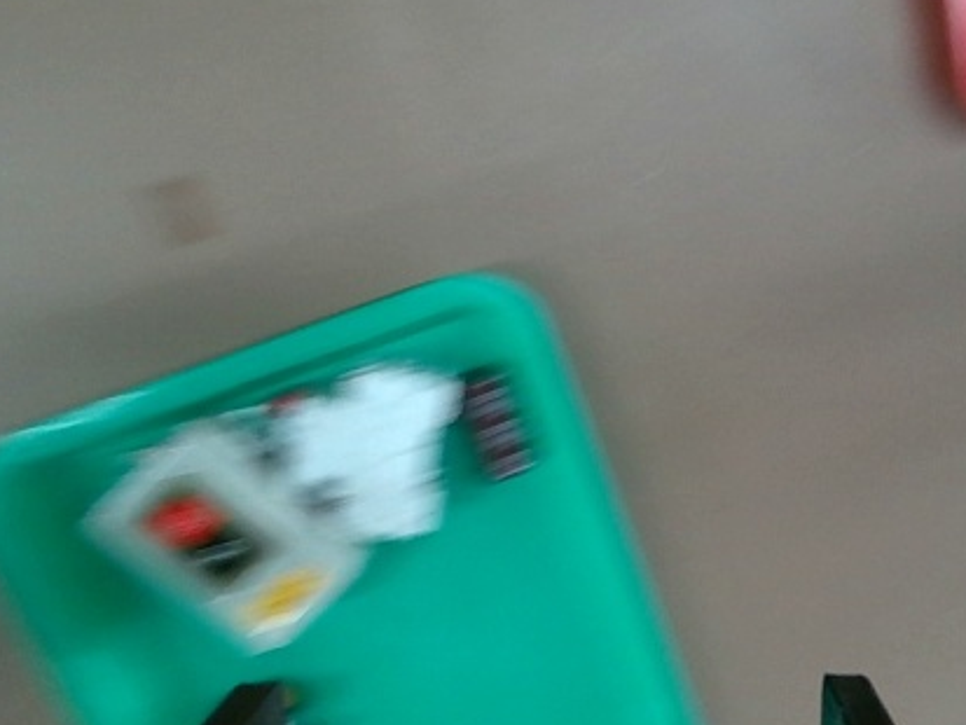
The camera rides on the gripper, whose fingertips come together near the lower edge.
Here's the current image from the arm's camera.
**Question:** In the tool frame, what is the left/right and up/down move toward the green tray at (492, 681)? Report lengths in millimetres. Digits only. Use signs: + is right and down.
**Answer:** (-56, 141)

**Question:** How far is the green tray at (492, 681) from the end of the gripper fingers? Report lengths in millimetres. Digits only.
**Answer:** 343

